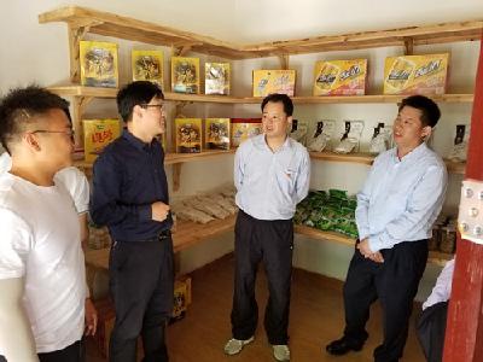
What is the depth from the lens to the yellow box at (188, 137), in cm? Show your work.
Edge pixels: (188, 118), (188, 153)
Physical size across the line of sight ≈ 30.5 cm
Size in the image = 153 − 118 = 35 px
Focal length ≈ 360 px
Distance = focal length × physical size / size in the image = 360 × 30.5 / 35 = 313.7 cm
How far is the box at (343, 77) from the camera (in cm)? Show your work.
Edge pixels: (314, 77), (366, 77)
Physical size across the line of sight ≈ 43.9 cm
Size in the image = 366 − 314 = 52 px
Distance = focal length × physical size / size in the image = 360 × 43.9 / 52 = 303.9 cm
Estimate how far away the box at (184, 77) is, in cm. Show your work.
Edge pixels: (185, 56), (185, 93)
Physical size across the line of sight ≈ 30.4 cm
Size in the image = 93 − 56 = 37 px
Distance = focal length × physical size / size in the image = 360 × 30.4 / 37 = 295.8 cm
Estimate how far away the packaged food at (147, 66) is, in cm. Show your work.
Edge pixels: (160, 51), (161, 87)
Physical size across the line of sight ≈ 26.6 cm
Size in the image = √((161 − 160)² + (87 − 51)²) = 36 px
Distance = focal length × physical size / size in the image = 360 × 26.6 / 36 = 266.0 cm
